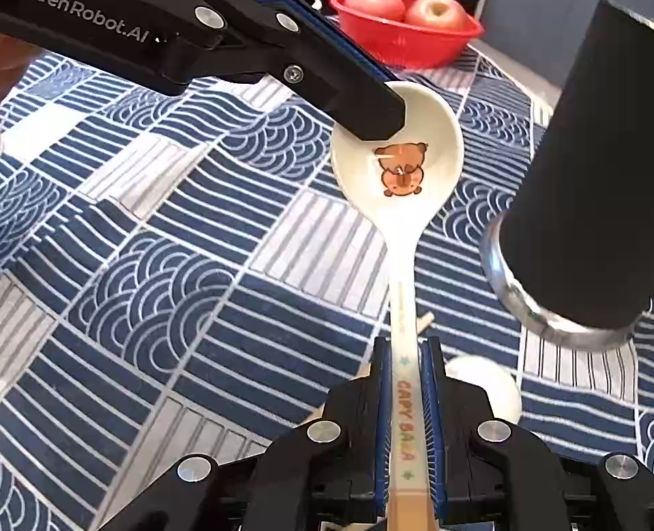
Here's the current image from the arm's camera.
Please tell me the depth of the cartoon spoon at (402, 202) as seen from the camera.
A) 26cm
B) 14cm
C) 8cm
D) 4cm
B
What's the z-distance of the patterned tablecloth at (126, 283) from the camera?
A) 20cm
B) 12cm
A
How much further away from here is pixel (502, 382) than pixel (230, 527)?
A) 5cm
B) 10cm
B
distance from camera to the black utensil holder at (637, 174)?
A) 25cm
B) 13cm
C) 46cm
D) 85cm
B
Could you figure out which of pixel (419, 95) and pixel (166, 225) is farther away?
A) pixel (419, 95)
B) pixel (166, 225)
B
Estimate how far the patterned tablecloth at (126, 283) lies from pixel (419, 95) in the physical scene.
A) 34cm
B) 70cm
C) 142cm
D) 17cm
D
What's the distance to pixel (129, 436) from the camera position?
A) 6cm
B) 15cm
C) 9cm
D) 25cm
B
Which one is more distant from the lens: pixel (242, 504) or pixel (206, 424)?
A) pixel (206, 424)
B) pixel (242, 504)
A
